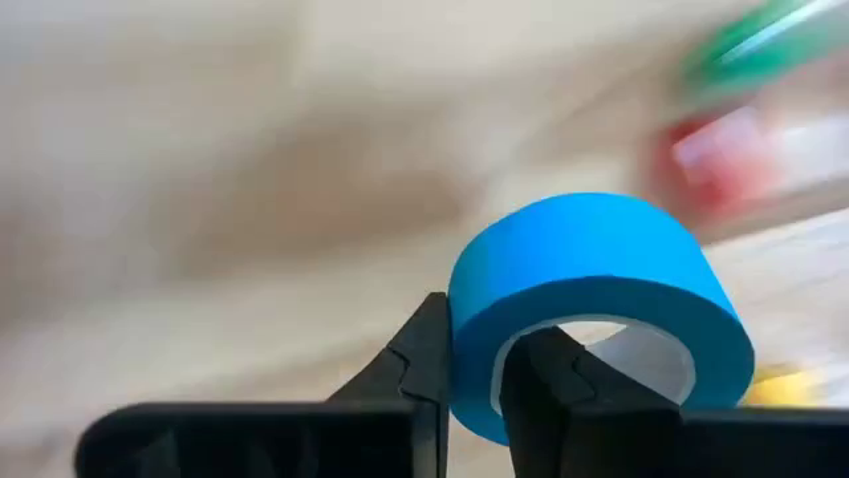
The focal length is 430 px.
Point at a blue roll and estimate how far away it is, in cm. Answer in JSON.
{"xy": [590, 256], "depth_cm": 6.9}
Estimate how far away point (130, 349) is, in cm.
13.0
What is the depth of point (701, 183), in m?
0.170
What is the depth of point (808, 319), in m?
0.205
